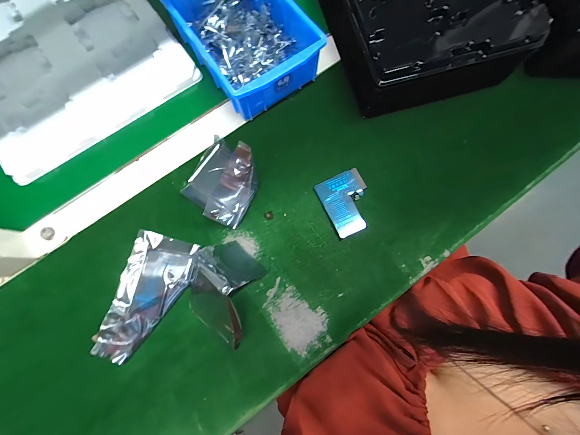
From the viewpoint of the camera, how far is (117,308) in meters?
0.301

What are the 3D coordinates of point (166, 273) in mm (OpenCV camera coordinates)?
(-148, 67, 309)

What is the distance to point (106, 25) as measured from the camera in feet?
1.259

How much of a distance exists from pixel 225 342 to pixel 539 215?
2.064 ft

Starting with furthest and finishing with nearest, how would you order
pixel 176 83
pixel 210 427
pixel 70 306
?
1. pixel 176 83
2. pixel 70 306
3. pixel 210 427

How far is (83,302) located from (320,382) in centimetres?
29.4

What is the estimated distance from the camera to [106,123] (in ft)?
1.175

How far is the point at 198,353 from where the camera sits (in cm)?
29.4

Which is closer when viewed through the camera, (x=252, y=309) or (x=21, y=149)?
(x=252, y=309)

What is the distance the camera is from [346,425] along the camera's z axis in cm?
22.9

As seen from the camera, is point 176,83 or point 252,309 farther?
point 176,83

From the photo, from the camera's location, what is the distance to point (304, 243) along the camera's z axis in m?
0.320

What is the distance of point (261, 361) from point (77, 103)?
0.418 meters

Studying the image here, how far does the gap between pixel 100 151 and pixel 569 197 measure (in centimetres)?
72.8

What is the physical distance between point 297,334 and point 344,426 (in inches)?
3.70

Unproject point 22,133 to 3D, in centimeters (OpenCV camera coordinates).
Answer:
(-35.9, -11.3, 34.7)

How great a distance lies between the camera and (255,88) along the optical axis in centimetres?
29.8

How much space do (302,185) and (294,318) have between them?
0.534 ft

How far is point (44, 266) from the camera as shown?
0.317 meters

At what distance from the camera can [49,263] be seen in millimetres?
318

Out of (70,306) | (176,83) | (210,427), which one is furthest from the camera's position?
(176,83)

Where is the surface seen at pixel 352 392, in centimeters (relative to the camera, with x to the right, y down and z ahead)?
(5.9, 16.5, 24.5)
